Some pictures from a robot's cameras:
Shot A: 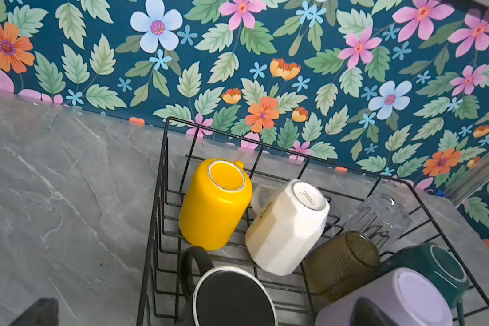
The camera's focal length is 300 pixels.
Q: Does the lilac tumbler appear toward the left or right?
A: right
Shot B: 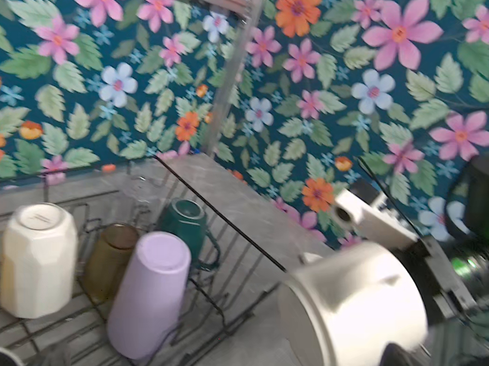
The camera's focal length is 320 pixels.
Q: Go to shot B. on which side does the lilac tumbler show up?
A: left
